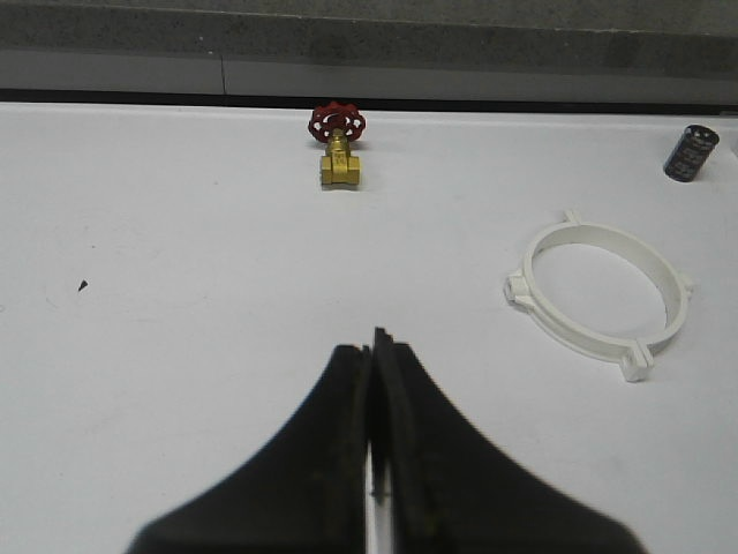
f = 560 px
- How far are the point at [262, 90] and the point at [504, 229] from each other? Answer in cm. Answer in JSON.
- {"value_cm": 27.7}
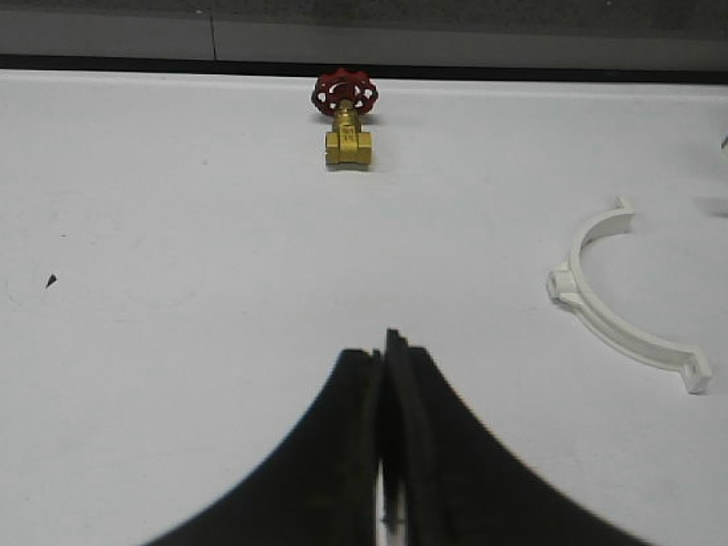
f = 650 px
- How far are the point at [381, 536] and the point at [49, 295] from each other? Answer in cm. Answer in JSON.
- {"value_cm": 26.7}
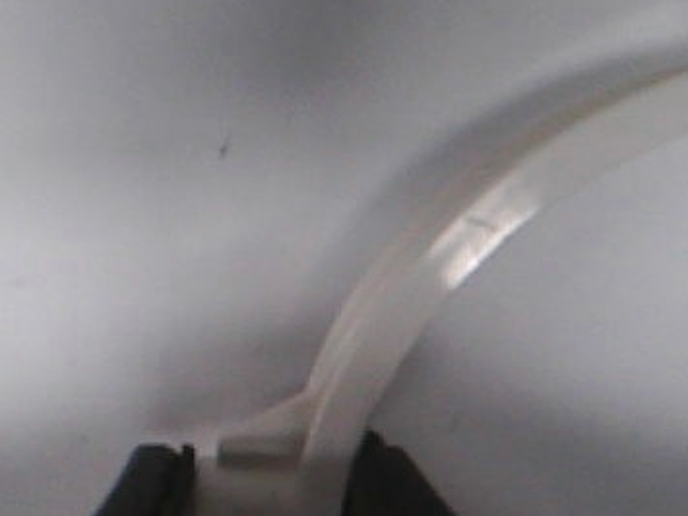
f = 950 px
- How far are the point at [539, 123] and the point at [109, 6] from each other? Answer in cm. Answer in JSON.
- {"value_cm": 6.1}
